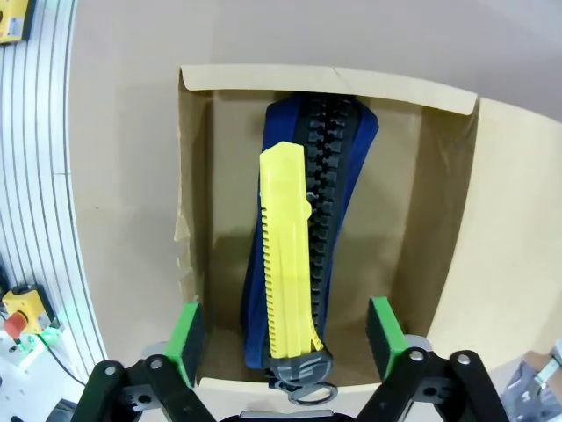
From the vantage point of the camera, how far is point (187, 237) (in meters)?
0.202

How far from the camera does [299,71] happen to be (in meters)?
0.160

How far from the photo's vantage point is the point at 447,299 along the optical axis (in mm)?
208

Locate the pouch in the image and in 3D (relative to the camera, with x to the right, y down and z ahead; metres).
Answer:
[347, 167], at (0.036, -0.027, 0.170)

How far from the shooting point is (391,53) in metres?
0.230

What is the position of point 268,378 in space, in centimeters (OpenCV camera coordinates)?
(-1.0, 12.2, 21.9)

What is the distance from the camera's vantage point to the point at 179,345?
0.342 ft

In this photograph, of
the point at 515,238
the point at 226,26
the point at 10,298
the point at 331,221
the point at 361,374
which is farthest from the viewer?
the point at 10,298

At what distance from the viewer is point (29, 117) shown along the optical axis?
1.198ft

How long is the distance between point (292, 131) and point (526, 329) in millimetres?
291

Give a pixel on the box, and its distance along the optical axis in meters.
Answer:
[325, 81], 0.162 meters

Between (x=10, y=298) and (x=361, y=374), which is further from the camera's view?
(x=10, y=298)

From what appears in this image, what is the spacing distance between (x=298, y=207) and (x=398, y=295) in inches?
7.56

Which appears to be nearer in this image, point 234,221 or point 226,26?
point 226,26

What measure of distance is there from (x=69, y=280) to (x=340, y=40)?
0.533 meters

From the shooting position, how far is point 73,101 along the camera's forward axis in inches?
9.41

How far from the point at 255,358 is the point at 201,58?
9.15 inches

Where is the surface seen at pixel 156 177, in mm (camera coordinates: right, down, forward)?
(-110, -35, 265)

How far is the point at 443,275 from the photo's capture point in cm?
20.7
